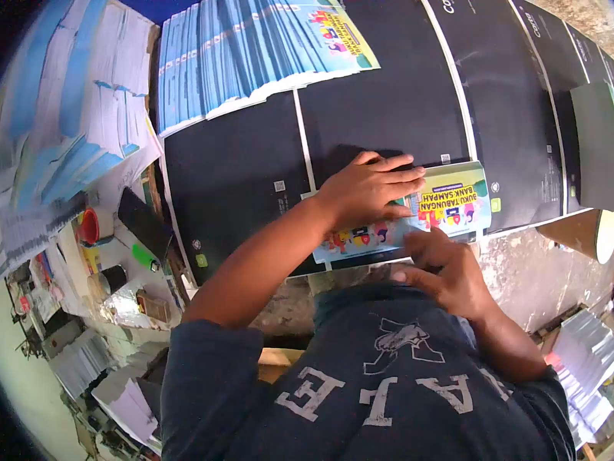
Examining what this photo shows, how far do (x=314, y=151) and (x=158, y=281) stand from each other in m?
0.387

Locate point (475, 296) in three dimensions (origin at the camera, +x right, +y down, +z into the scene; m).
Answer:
(0.186, 0.075, 0.206)

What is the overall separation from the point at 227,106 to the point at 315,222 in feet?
0.802

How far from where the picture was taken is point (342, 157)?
1.176 ft

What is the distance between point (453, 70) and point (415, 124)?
141 millimetres

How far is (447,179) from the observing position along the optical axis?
1.044ft

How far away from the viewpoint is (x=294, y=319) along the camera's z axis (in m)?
1.334

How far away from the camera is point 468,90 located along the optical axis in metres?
0.285

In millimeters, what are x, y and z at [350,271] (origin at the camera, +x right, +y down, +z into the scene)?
(82, 77, 436)

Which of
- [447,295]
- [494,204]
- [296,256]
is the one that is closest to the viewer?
[447,295]

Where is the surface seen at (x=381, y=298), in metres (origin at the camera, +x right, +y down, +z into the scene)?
(0.136, 0.127, 0.412)

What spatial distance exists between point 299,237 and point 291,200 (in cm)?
10.7

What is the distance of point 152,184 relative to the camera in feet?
1.214

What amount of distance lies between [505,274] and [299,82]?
1.568m

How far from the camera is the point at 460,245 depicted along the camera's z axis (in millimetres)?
228

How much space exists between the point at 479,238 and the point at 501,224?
58 mm

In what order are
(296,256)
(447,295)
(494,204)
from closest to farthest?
1. (447,295)
2. (296,256)
3. (494,204)

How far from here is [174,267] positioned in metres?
0.407

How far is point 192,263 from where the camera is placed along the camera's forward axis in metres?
0.433

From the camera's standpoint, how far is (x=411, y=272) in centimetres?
24.5

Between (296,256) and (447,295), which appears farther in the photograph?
(296,256)

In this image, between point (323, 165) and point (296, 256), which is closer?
point (296, 256)
